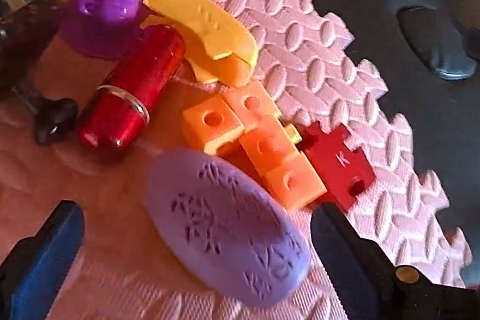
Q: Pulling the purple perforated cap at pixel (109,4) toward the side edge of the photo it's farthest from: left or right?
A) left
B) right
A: B
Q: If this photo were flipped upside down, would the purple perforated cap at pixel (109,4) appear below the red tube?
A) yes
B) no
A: A
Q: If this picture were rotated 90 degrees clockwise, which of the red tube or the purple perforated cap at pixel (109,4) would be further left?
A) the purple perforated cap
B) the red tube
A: B
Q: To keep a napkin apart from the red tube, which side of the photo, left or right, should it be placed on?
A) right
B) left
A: A
